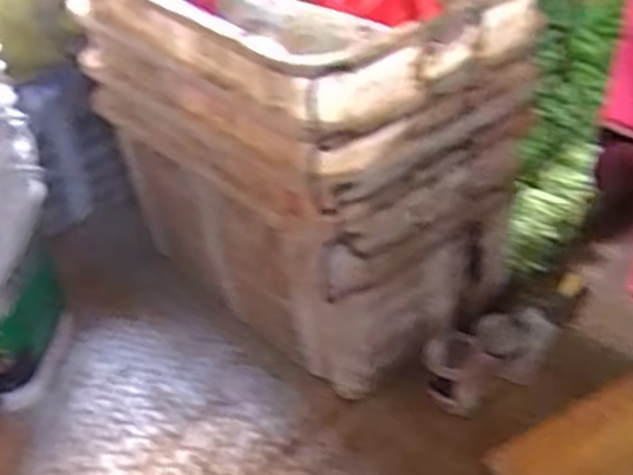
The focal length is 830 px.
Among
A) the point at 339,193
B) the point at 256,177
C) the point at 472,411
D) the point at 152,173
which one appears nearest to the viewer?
the point at 339,193

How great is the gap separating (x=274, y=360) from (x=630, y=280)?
24.58 inches

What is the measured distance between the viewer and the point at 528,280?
1419 millimetres

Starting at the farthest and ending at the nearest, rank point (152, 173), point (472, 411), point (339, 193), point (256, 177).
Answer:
point (152, 173) → point (472, 411) → point (256, 177) → point (339, 193)

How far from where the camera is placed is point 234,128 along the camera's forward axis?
108.4 cm

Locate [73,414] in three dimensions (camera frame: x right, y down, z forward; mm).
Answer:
(-387, 280, 1375)

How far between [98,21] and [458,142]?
0.562 meters

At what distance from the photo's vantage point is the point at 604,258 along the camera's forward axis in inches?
57.26

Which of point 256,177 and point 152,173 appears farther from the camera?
point 152,173

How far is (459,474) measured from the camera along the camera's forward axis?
3.835ft

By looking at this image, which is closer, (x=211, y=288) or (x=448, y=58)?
(x=448, y=58)

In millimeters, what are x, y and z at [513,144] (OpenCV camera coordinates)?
(286, -135, 1196)

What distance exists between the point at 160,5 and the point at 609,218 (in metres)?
0.880

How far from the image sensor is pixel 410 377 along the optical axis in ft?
4.261

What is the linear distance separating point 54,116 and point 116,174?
0.594 ft

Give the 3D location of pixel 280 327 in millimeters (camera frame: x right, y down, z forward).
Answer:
(-56, 140, 1324)

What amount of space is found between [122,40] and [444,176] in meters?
0.506

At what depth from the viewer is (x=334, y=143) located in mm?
947

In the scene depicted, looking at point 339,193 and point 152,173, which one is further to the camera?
point 152,173

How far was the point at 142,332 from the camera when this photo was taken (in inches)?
58.79

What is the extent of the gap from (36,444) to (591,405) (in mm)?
845

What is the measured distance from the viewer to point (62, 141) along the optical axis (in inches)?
63.53

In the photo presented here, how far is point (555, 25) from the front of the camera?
110.8 cm
